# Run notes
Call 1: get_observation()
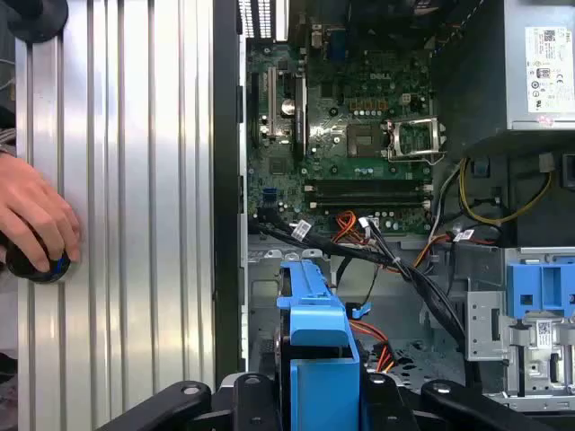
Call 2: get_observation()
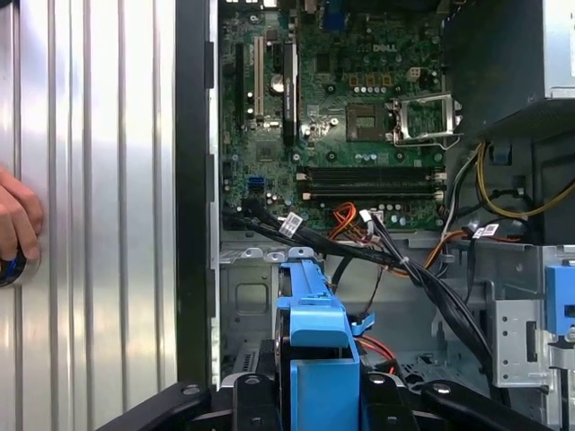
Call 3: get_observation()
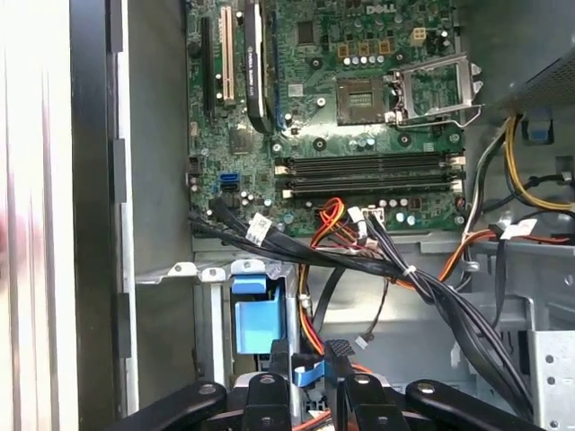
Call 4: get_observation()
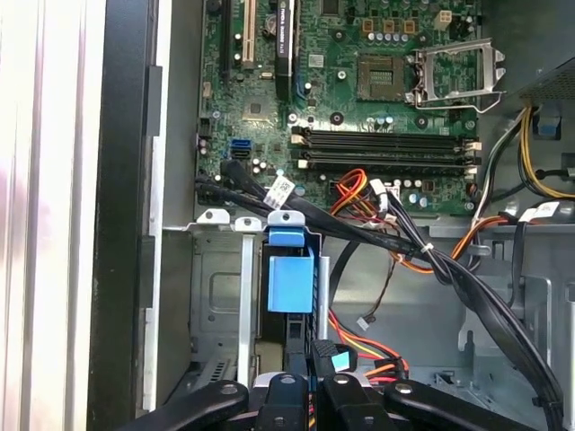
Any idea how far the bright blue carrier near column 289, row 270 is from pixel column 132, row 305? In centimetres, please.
7 cm
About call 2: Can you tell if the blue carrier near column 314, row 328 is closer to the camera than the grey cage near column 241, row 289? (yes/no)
Yes
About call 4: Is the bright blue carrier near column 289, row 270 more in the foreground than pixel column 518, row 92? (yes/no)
Yes
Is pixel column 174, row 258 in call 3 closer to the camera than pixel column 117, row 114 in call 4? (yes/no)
No
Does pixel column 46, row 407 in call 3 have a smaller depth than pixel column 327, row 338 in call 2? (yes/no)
No
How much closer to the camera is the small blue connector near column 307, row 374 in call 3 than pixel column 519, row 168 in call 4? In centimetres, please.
14 cm
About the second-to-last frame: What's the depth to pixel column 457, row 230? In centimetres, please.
32 cm
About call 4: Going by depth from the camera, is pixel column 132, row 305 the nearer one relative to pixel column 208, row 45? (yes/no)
Yes
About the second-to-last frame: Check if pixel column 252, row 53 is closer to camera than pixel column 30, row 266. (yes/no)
Yes
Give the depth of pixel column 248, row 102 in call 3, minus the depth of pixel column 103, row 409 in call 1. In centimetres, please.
-20 cm
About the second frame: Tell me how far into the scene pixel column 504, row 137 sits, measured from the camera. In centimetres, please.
37 cm
